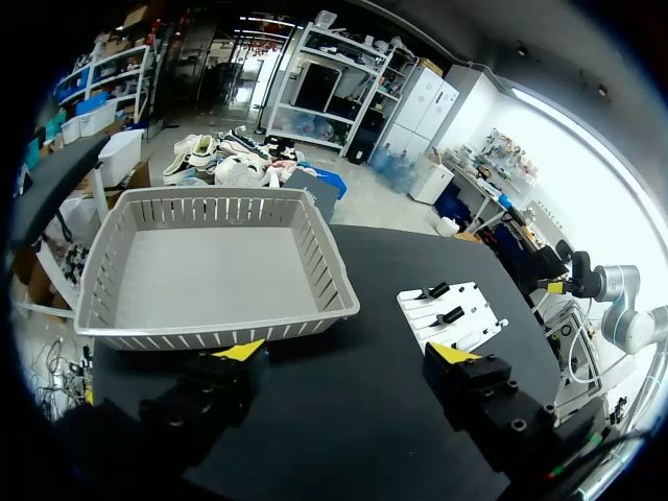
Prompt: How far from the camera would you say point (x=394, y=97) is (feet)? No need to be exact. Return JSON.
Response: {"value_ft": 8}

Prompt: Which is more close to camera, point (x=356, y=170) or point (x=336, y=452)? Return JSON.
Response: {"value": "point (x=336, y=452)"}

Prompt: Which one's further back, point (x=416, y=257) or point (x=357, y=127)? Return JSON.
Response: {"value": "point (x=357, y=127)"}

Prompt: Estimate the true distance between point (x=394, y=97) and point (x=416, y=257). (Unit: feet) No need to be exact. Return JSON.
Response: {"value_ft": 10}

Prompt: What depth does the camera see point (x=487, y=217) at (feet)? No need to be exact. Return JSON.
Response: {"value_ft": 9}

